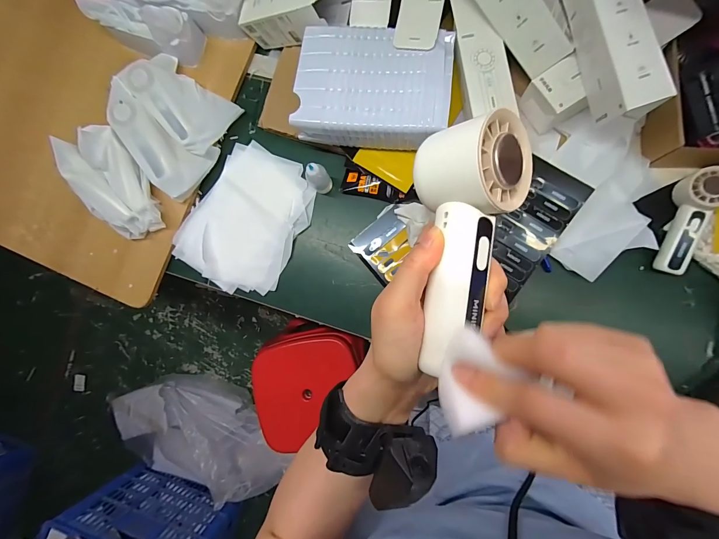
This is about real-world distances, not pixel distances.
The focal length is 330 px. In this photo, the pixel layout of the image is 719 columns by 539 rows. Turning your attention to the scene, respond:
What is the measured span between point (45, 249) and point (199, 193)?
1.050 ft

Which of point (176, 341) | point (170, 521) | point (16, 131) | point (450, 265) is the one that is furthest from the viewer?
point (176, 341)

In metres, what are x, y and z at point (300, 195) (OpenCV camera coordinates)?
(-0.106, -0.134, 0.592)

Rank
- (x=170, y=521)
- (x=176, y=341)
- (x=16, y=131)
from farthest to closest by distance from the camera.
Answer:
(x=176, y=341), (x=170, y=521), (x=16, y=131)

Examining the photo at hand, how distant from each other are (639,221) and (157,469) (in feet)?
5.308

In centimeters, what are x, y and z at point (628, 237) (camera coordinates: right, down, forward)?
(41.1, -4.9, 49.9)

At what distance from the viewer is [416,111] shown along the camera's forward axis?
473 millimetres

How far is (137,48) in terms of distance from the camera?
0.621 meters

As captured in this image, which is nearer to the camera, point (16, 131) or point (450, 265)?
point (450, 265)

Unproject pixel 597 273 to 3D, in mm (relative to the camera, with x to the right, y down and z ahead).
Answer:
(372, 6, 512)

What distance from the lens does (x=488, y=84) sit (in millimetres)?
480

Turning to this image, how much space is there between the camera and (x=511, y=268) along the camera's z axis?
534 mm

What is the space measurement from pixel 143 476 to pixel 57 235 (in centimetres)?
104.6

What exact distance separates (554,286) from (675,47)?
14.97 inches

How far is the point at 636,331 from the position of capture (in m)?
0.541

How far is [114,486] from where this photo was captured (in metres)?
1.140

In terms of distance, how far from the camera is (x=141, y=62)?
57.4cm

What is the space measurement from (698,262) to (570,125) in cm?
29.4

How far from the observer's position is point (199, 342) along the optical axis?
132.4cm

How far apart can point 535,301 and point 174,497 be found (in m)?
1.363

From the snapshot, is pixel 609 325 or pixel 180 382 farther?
pixel 180 382

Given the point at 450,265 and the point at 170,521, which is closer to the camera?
the point at 450,265

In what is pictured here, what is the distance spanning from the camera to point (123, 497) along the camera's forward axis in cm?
110.2
